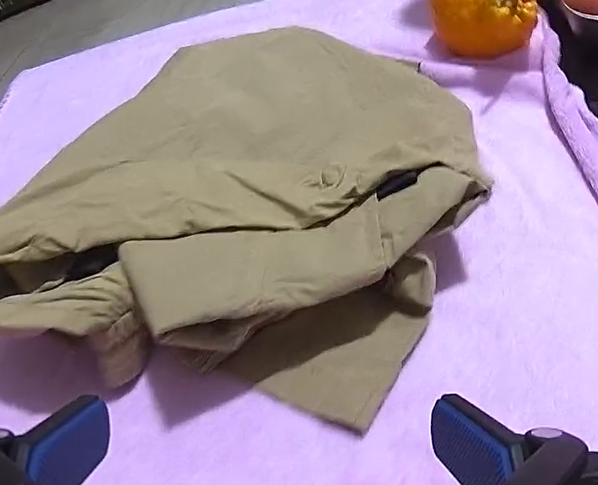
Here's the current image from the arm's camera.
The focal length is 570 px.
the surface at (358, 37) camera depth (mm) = 518
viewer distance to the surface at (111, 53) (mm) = 650
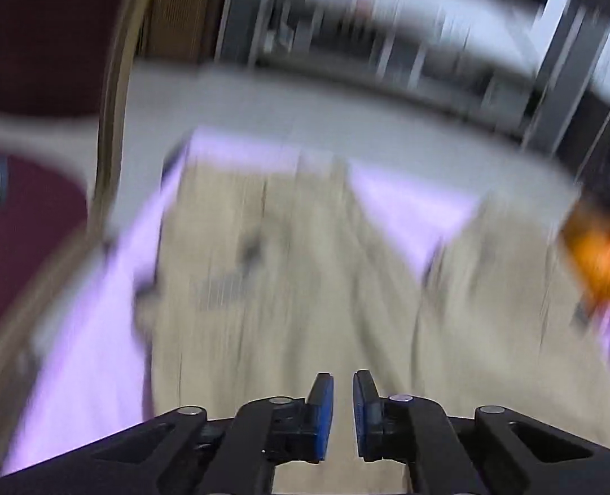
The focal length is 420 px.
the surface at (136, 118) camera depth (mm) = 1558
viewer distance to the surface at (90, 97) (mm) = 418
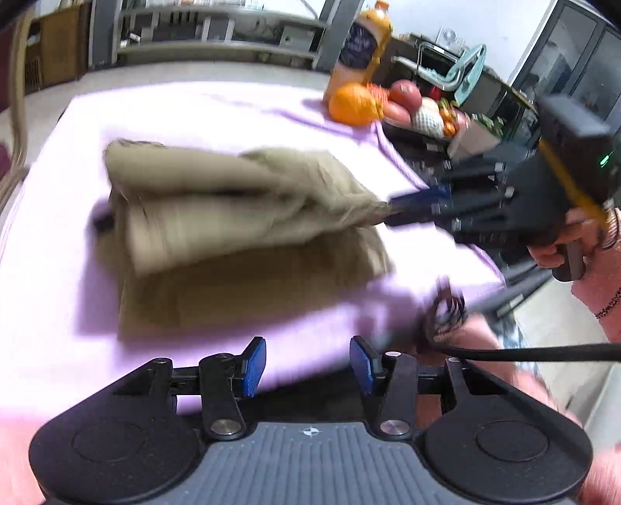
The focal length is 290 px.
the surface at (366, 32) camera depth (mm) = 418
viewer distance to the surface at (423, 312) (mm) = 288
